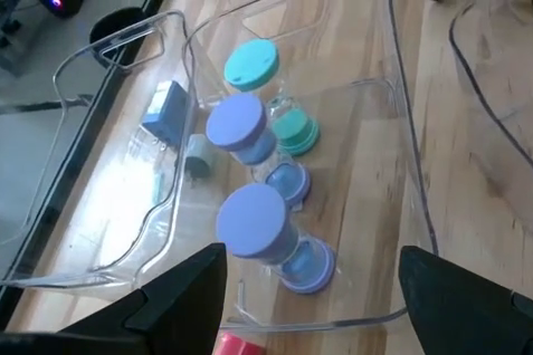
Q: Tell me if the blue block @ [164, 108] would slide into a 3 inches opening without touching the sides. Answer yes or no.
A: Yes.
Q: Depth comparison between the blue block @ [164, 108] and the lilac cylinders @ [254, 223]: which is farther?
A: The blue block.
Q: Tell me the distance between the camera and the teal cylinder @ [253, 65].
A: 10 inches.
